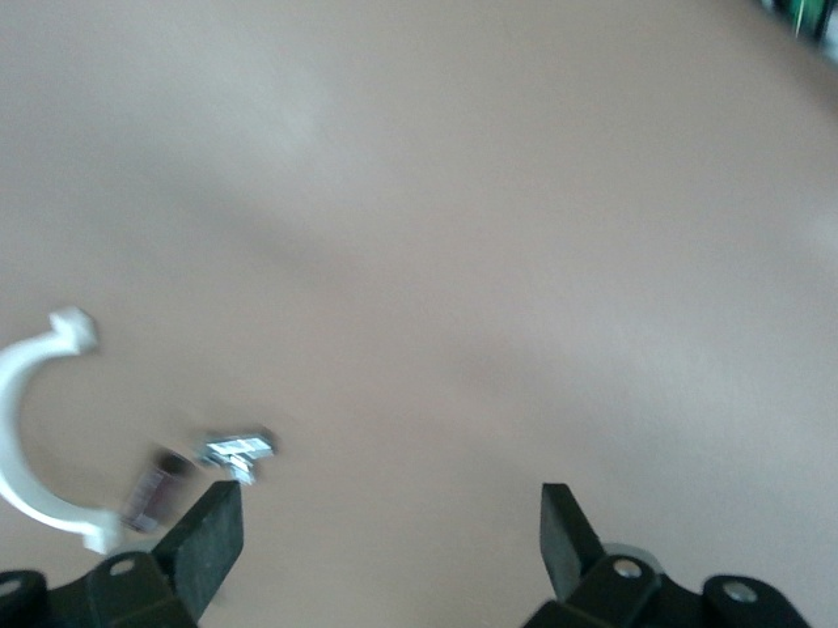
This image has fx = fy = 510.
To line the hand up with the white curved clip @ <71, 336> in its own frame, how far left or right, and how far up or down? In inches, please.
left by 10.7 inches, up by 1.1 inches
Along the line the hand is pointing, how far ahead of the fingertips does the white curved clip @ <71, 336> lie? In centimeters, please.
about 24.0 centimeters
